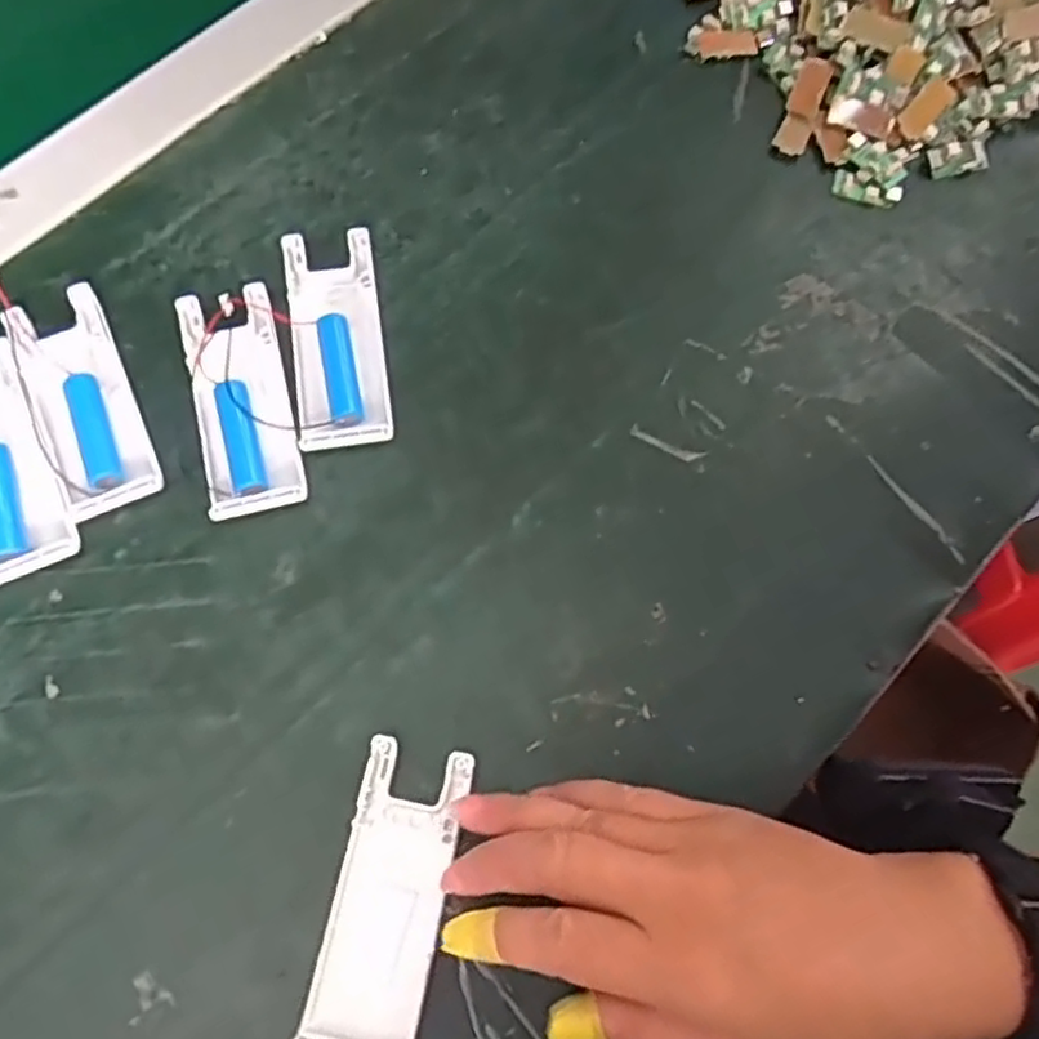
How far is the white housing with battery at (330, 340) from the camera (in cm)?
38.6
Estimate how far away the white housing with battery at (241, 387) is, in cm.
37.2
